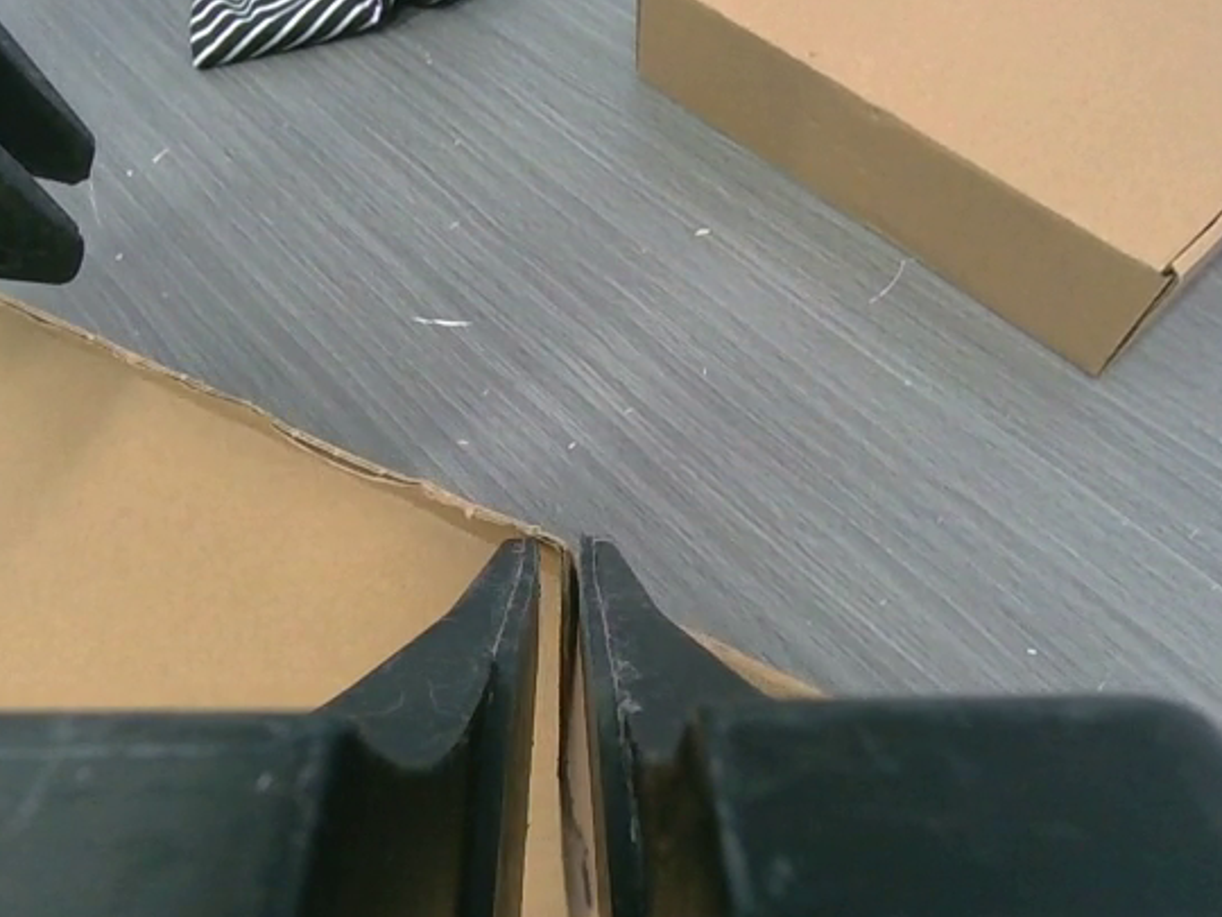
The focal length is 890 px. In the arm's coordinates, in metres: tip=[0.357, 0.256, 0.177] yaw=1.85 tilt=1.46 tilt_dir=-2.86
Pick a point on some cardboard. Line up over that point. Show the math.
Cardboard: pixel (1042, 89)
Spot straight below the gripper: (560, 777)
Error right in the picture ≈ 0.189 m
Error up in the picture ≈ 0.241 m
Picture right, in the arm's axes = (cos(yaw), sin(yaw)) = (cos(1.85), sin(1.85)) = (-0.276, 0.961)
Picture up, in the arm's axes = (-sin(yaw), cos(yaw)) = (-0.961, -0.276)
Move = error right * picture right + error up * picture up = 0.189 * (-0.276, 0.961) + 0.241 * (-0.961, -0.276) = (-0.284, 0.115) m
Target = tip + move = (0.357, 0.256) + (-0.284, 0.115) = (0.073, 0.371) m
Distance to move = sqrt((-0.284)^2 + 0.115^2) = 0.306 m
Lined up to begin with (within 0.02 m)? 0.306 >= 0.02, so no
